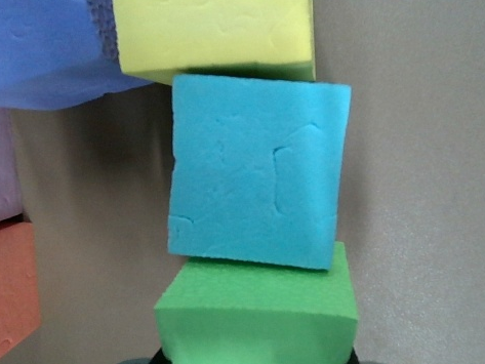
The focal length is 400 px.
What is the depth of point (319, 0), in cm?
17.3
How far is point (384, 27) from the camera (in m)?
0.172
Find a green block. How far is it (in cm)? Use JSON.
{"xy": [257, 336], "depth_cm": 12.2}
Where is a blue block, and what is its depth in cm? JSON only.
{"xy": [257, 147], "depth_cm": 13.0}
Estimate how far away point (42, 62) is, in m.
0.132
